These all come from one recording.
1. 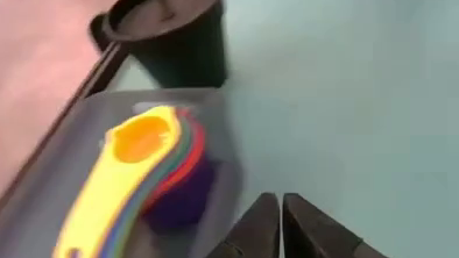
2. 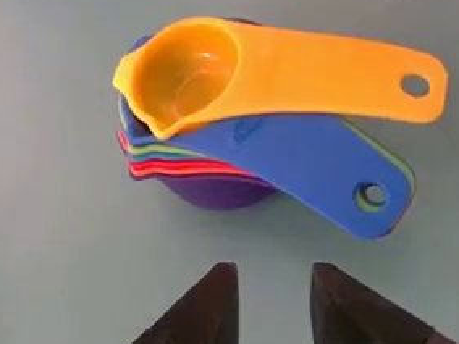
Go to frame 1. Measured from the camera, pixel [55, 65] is 93.4 in away.
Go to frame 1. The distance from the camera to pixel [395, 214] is 10.4 in.
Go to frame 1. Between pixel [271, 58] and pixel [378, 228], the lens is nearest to pixel [378, 228].
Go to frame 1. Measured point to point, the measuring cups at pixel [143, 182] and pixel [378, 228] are 6.6 in apart.
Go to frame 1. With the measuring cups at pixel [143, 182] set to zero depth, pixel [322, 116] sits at 3.6 in.
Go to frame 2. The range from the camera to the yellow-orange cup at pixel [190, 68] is 8.8 in.
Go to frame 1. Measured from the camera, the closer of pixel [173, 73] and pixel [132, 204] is pixel [132, 204].
